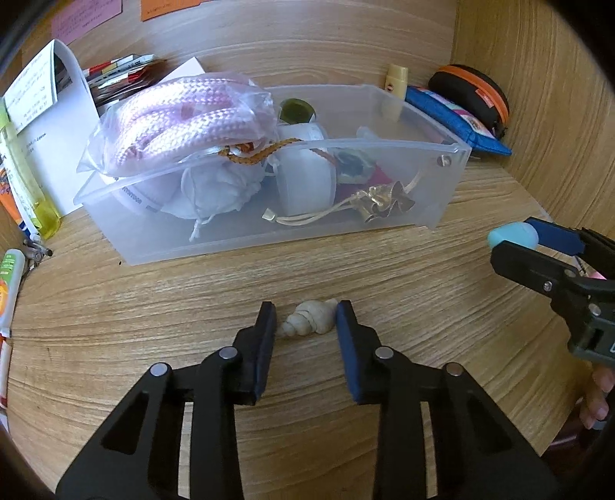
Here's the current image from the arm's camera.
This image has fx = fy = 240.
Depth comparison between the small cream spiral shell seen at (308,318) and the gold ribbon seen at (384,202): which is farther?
The gold ribbon is deeper.
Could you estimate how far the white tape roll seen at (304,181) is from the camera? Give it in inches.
Approximately 5.0 in.
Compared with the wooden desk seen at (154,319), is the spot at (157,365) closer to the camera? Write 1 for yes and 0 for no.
1
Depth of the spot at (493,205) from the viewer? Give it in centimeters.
Its depth is about 20.9 cm.
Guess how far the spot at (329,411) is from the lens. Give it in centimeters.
The depth is 9.7 cm.
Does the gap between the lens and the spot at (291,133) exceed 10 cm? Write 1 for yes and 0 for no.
1
